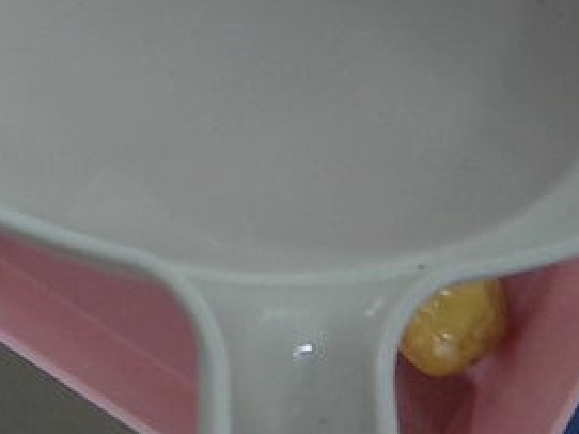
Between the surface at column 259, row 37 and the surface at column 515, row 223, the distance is 3 in.
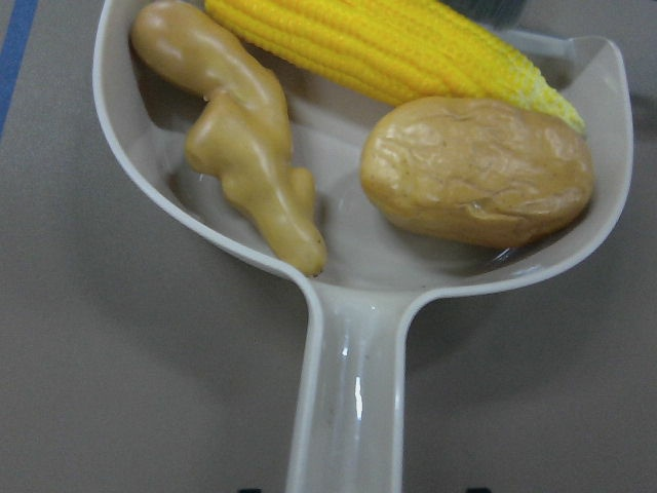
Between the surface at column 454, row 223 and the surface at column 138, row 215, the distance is 5 in.
